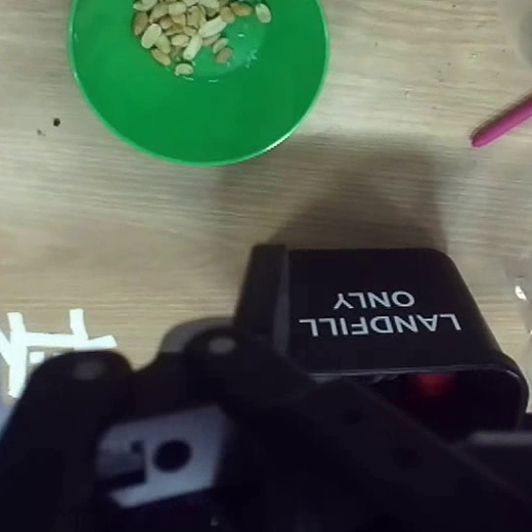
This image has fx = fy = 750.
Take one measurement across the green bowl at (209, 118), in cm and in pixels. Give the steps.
Real size ≈ 15.3 cm
Edge pixels: (69, 41), (327, 41)
Apparent size = 327 − 69 = 258 px
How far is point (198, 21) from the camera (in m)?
0.496
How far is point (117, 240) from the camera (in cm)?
59.3
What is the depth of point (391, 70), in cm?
54.8
